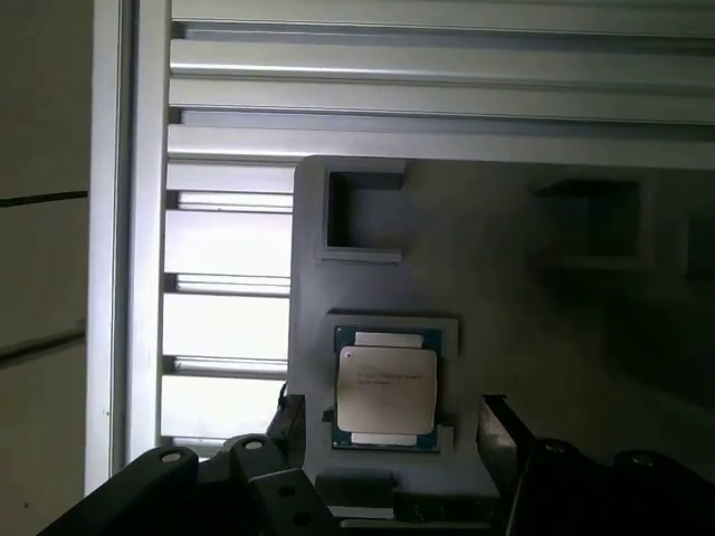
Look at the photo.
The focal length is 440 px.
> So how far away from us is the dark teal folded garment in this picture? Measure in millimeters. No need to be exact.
I can't see the dark teal folded garment here.
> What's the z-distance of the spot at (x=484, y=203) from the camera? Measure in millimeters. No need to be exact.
201mm.
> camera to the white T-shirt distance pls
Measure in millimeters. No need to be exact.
This image doesn't seem to have a white T-shirt in it.
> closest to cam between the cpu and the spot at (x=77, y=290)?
The cpu is closest.
